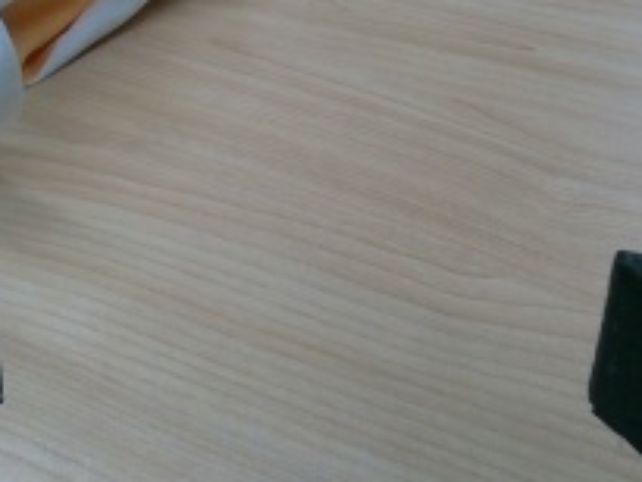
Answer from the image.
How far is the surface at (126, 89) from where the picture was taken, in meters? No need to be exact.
Roughly 0.29 meters.

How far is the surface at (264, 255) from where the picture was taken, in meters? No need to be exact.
Roughly 0.23 meters.

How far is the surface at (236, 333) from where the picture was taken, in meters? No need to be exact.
Roughly 0.21 meters.

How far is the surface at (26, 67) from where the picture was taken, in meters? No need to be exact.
Roughly 0.28 meters.

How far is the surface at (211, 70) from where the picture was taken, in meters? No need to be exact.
Roughly 0.30 meters.

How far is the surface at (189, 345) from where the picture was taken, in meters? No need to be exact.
Roughly 0.20 meters.

